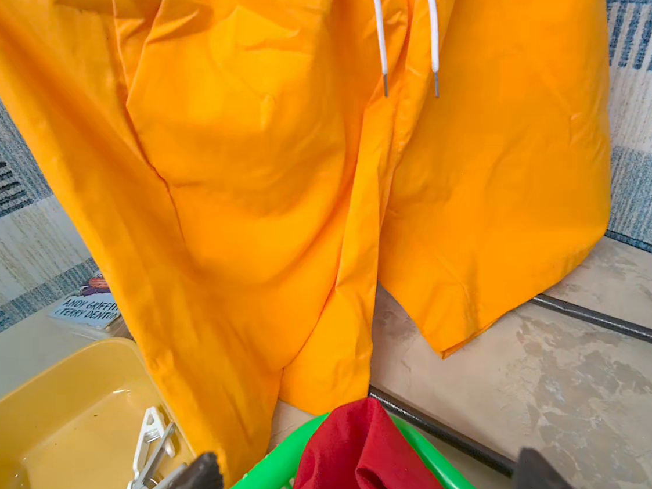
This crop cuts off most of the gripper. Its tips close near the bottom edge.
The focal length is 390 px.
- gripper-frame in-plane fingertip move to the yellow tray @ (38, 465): left 321 mm, down 252 mm
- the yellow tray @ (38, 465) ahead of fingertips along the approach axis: 189 mm
